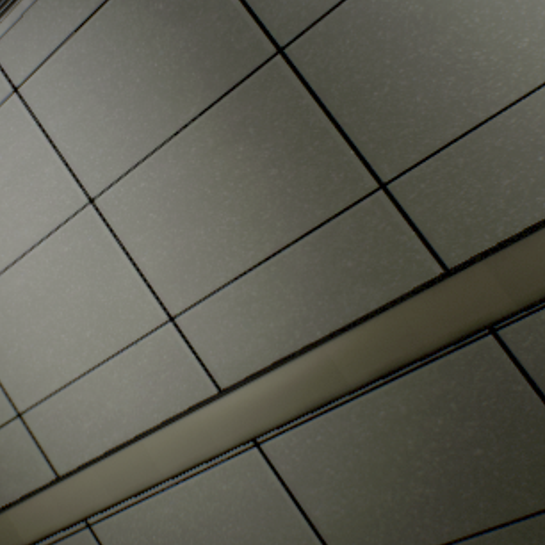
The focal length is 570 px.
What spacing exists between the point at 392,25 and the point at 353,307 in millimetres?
818

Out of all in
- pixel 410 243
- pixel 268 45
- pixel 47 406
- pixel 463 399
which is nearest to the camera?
pixel 268 45

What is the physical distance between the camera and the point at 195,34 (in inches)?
64.8

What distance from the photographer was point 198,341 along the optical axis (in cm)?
197

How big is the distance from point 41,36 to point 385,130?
116 centimetres

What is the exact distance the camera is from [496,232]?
1.68 metres

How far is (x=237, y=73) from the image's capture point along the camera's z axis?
1.66m

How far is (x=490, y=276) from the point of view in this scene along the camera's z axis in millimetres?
1677

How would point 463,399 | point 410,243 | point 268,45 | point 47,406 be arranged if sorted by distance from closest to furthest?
point 268,45, point 410,243, point 463,399, point 47,406

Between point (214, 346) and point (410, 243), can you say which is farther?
point (214, 346)

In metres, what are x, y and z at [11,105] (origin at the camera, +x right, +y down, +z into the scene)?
(-0.93, -0.59, 1.84)

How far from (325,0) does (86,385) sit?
156 centimetres

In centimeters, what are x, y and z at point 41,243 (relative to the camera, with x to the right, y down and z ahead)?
(-84, -10, 198)

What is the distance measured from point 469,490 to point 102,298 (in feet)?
4.10

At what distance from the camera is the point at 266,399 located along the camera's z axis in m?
1.93

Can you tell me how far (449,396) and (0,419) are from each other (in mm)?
1644

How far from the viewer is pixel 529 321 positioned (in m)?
1.75

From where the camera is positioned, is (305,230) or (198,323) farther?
(198,323)

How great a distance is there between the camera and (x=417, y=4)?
1.52 m

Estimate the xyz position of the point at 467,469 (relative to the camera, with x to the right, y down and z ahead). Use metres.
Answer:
(0.53, 0.53, 1.92)

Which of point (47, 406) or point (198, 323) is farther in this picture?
point (47, 406)

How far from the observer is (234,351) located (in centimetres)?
196

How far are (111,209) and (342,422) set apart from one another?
994mm
